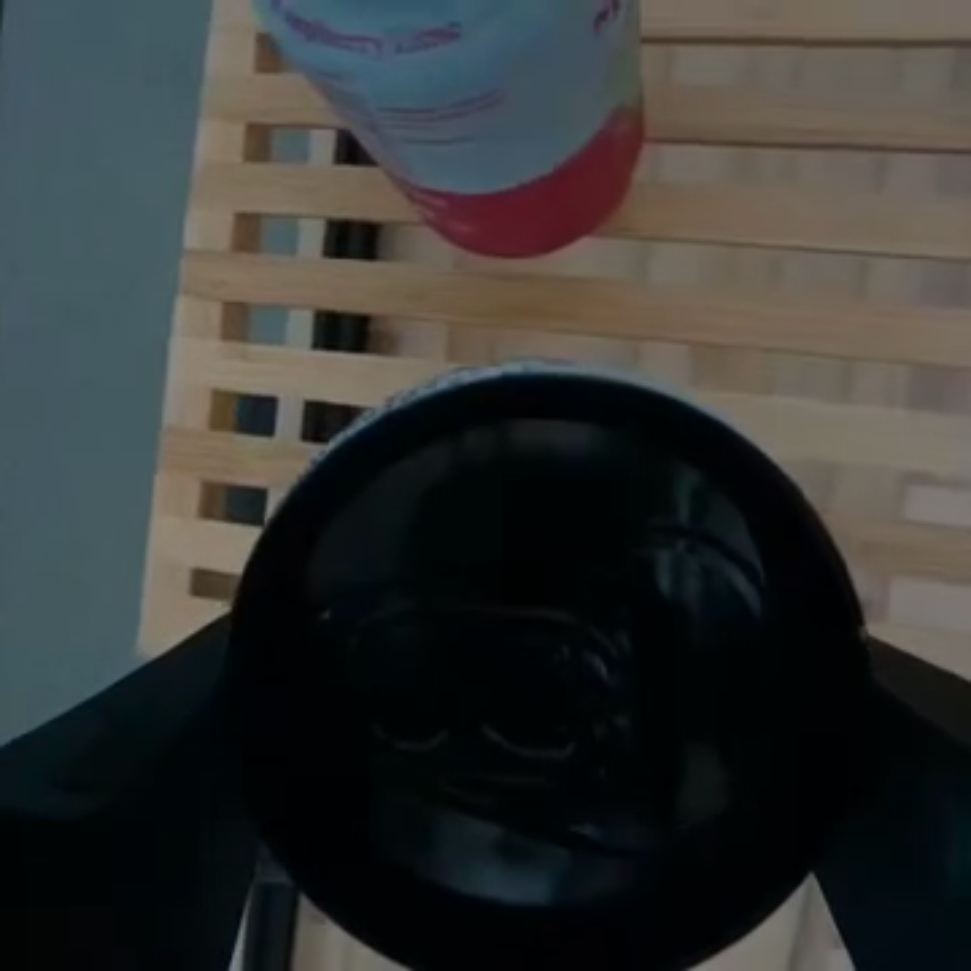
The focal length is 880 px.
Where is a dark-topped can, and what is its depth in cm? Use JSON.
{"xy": [546, 664], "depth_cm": 8.0}
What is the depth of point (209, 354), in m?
0.262
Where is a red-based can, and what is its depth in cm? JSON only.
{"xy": [459, 122], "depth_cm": 15.0}
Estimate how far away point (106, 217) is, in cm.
139.9
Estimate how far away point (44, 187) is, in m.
1.428
